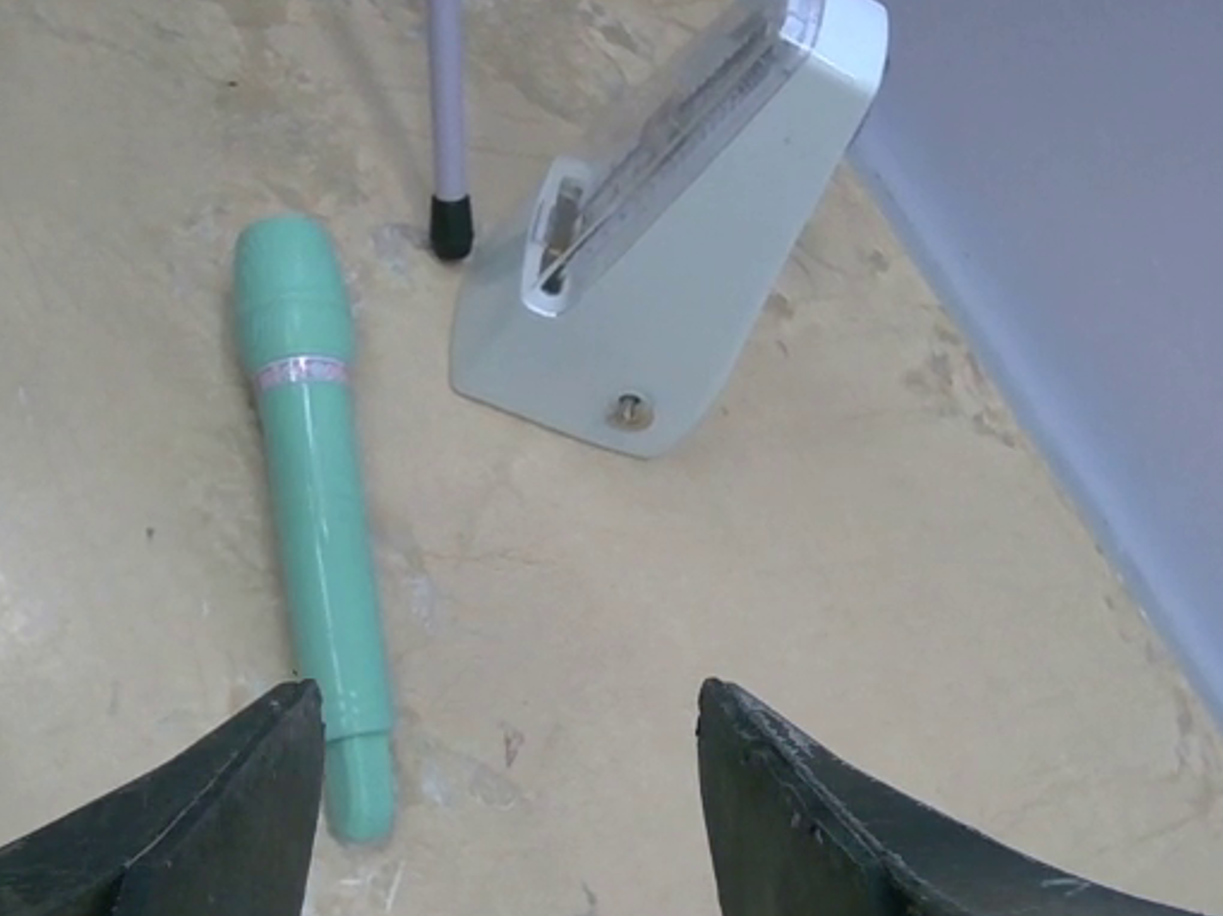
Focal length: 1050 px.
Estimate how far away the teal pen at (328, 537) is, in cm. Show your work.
Physical size: about 23.3 cm
Edges: (275, 217), (379, 836)
Size in the image = sqrt((379 - 275)^2 + (836 - 217)^2) = 628 px
Distance from the camera = focal length * physical size / size in the image = 1050 * 23.3 / 628 = 39.0 cm
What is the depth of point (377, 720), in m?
0.365
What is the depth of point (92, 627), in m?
0.369
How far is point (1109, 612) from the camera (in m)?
0.552
